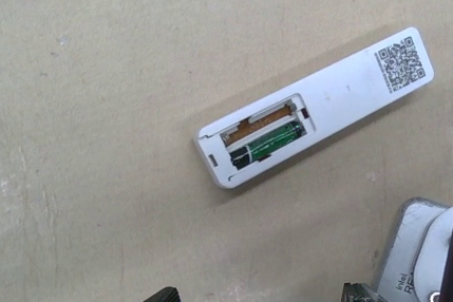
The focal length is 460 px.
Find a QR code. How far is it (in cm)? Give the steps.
Location: (400, 64)
Edge pixels: (392, 45), (409, 83)
Size in pixels = √((409 - 392)² + (83 - 45)²) = 42 px
Real size ≈ 2.5 cm
Distance from the camera = focal length × real size / size in pixels = 460 × 2.5 / 42 = 27.4 cm
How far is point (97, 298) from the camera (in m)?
0.24
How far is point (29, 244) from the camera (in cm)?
22.7
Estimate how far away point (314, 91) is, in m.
0.25
